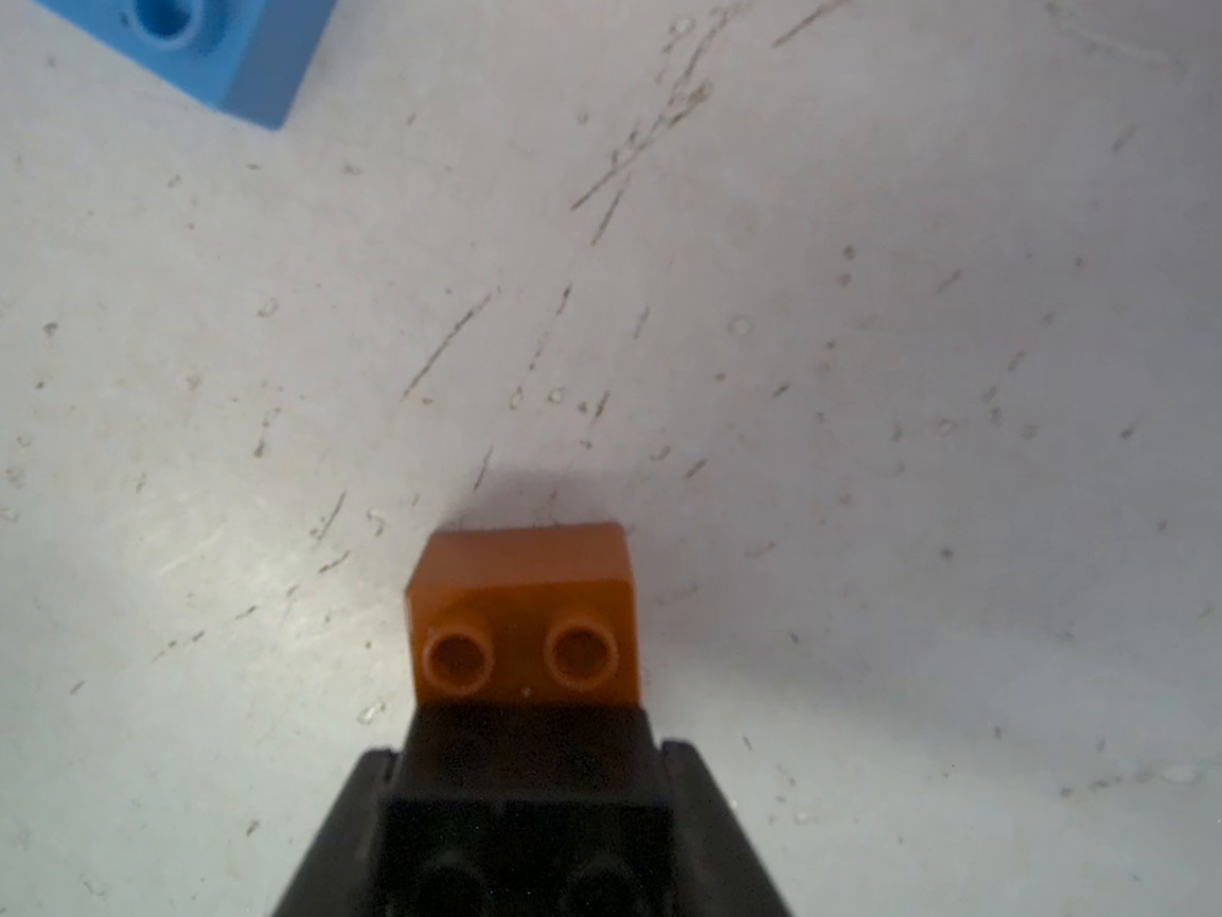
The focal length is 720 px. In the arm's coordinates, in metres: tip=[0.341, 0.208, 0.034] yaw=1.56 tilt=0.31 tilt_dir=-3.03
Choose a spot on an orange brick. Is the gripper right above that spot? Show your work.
Orange brick: at (516, 596)
Spot straight below the gripper: (526, 789)
Gap right in the image ≈ -0.001 m
Gap up in the image ≈ 0.023 m
Image right, in the arm's axes = (cos(yaw), sin(yaw)) = (cos(1.56), sin(1.56)) = (0.011, 1.000)
Image up, in the arm's axes = (-sin(yaw), cos(yaw)) = (-1.000, 0.011)
Move = gap right × image right + gap up × image up = -0.001 × (0.011, 1.000) + 0.023 × (-1.000, 0.011) = (-0.023, -0.001) m
Goal = tip + move = (0.341, 0.208) + (-0.023, -0.001) = (0.318, 0.207) m
Distance to move = √((-0.023)² + (-0.001)²) = 0.023 m
Lined up (within 0.02 m)? 0.023 ≥ 0.02, so no
